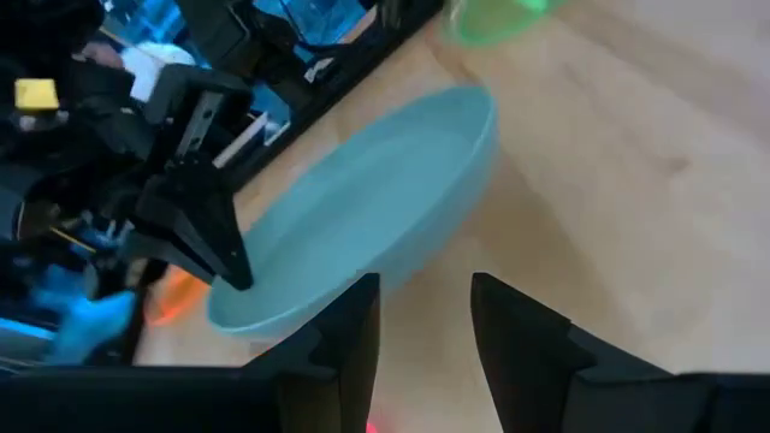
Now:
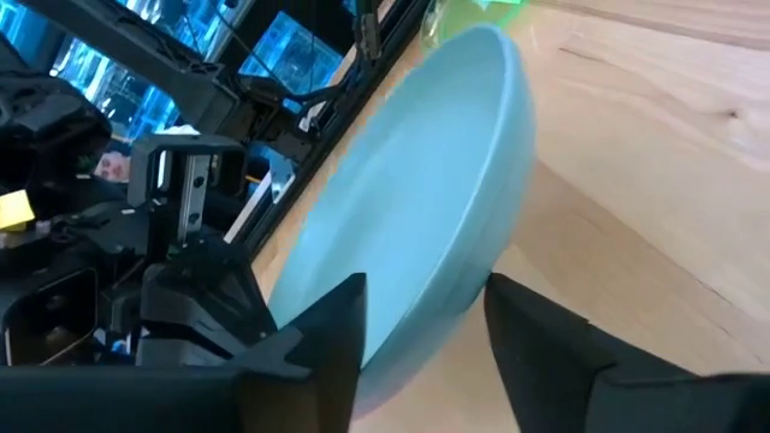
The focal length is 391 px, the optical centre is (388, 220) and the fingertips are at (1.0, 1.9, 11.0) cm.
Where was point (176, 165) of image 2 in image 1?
[190, 94]
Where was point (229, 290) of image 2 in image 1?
[211, 208]
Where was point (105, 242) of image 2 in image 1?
[110, 140]
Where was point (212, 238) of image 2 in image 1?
[205, 161]
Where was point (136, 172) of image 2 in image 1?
[160, 96]
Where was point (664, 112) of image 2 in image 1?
[630, 147]
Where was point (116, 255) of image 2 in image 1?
[119, 155]
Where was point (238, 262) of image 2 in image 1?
[224, 189]
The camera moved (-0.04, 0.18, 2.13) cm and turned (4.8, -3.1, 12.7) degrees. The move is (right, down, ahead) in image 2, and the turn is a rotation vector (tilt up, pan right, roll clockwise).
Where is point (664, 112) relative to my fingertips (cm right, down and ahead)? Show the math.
Same point in image 1: (630, 147)
Lens distortion: small
Corrected for the turn = (630, 147) rotated by (-4.8, 3.1, -12.7) degrees = (636, 124)
Disparity in x = 636 - 664 = -28 px
Pixels from centre = 636 - 388 = 248 px
Depth = (focal length × move right - pixels from centre × move ahead) / disparity = (391 × (-0.04) - 248 × 2.13) / (-28) = (-15.64 - 528.24) / (-28) = -543.88 / (-28) = 19.4 cm
Right of the camera ≈ 13.9 cm
Down from the camera ≈ -5.5 cm
Offset = (right, down, depth) - fingertips = (13.9, -5.5, 19.4) - (1.0, 1.9, 11.0) = (12.9, -7.4, 8.4) cm
Between the fingers? no
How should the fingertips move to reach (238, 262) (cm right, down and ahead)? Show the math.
Same point in image 1: (224, 189)
Lens distortion: small, but the parallax is too slight for a reliable depth
Depth ≈ 21.9 cm
Right of the camera = (x - centre x) × depth / focal length = (238 - 388) × 21.9 / 391 = -8.4 cm
Down from the camera = (y - centre y) × depth / focal length = (262 - 220) × 21.9 / 391 = 2.4 cm
Offset = (right, down, depth) - fingertips = (-8.4, 2.4, 21.9) - (1.0, 1.9, 11.0) = (-9.4, 0.5, 10.9) cm
Between the fingers? no
